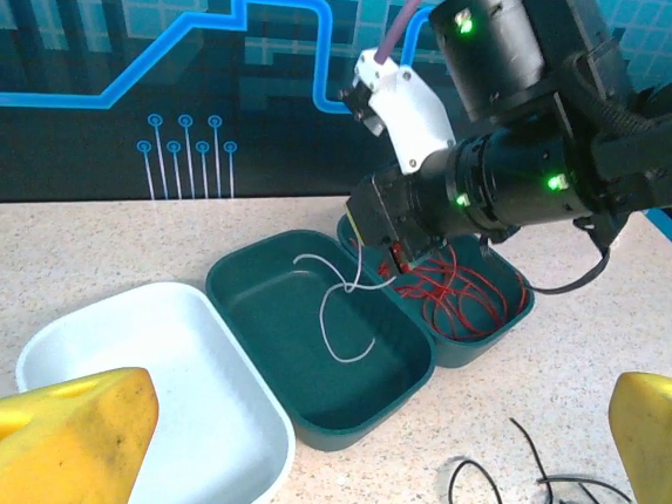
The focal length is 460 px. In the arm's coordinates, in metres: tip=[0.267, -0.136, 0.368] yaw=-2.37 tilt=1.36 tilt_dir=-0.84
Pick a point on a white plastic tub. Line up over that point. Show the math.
White plastic tub: at (219, 454)
Spot straight below the gripper: below the image
Error right in the image ≈ -0.080 m
Error up in the image ≈ 0.135 m
Image right, in the arm's axes = (cos(yaw), sin(yaw)) = (cos(-2.37), sin(-2.37)) = (-0.717, -0.697)
Image up, in the arm's axes = (-sin(yaw), cos(yaw)) = (0.697, -0.717)
Move = error right × image right + error up × image up = -0.080 × (-0.717, -0.697) + 0.135 × (0.697, -0.717) = (0.151, -0.041) m
Target = tip + move = (0.267, -0.136) + (0.151, -0.041) = (0.418, -0.177) m
Distance to move = √(0.151² + (-0.041)²) = 0.156 m
Lined up to begin with (within 0.02 m)? 0.156 ≥ 0.02, so no
